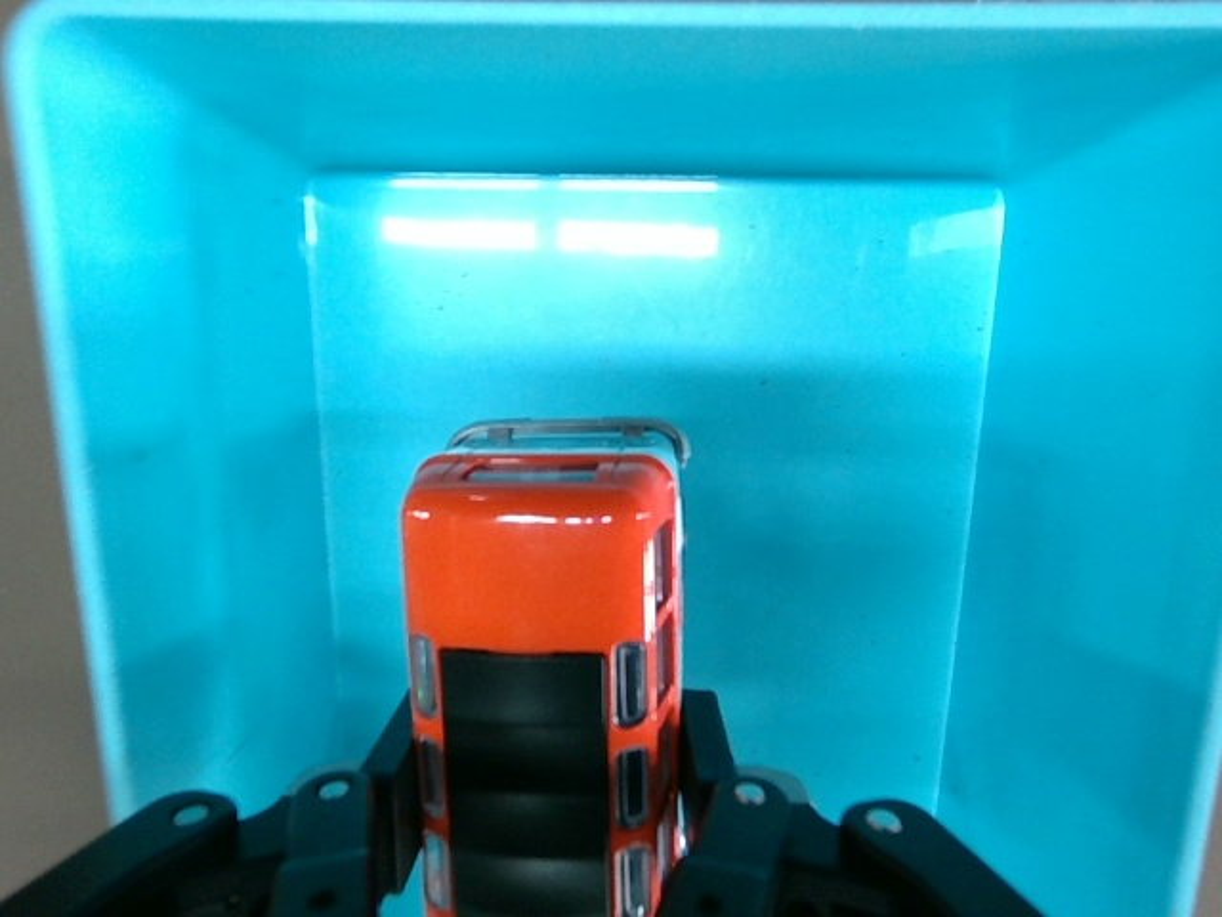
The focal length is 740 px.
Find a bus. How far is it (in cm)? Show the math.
Location: (545, 524)
Edge pixels: (409, 667), (680, 667)
Size in the image = 680 − 409 = 271 px
True size ≈ 4.8 cm
Depth = focal length × true size / size in the image = 740 × 4.8 / 271 = 13.1 cm
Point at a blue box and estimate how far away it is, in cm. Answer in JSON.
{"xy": [898, 249], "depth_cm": 22.8}
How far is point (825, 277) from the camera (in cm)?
23.1
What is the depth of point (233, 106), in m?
0.167
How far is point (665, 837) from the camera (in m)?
0.132
